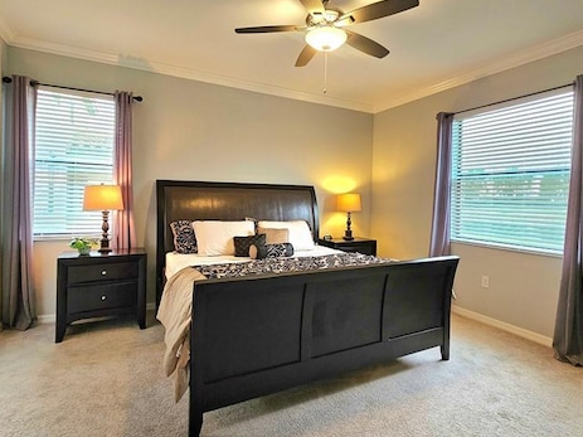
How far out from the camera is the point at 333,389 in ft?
8.22

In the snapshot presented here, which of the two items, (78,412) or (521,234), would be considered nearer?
(78,412)

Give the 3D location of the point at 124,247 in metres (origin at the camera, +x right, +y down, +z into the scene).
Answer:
(-1.78, 0.30, 3.78)

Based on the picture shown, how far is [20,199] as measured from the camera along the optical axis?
337 centimetres

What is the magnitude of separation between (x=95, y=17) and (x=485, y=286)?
467 centimetres

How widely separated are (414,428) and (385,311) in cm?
74

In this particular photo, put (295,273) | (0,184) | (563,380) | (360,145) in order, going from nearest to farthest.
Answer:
1. (295,273)
2. (563,380)
3. (0,184)
4. (360,145)

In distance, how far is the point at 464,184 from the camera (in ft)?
13.4

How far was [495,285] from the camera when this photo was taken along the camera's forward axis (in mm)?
3746

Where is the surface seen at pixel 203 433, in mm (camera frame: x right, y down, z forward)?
(-495, 1210, 2058)

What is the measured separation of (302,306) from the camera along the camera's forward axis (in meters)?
2.25

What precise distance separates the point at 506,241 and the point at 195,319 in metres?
3.30

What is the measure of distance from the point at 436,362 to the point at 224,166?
10.3 ft

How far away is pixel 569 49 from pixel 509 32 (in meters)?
0.64

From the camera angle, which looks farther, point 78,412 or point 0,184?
point 0,184

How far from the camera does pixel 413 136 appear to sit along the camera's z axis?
468 centimetres

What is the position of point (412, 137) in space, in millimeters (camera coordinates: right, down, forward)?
(1682, -1128, 4701)

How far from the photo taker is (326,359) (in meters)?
2.39

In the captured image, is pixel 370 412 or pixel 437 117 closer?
pixel 370 412

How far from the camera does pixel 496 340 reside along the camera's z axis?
3.38 meters

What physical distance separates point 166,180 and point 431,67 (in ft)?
10.8

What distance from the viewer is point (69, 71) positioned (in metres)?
3.61

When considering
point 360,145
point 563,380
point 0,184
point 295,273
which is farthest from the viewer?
point 360,145
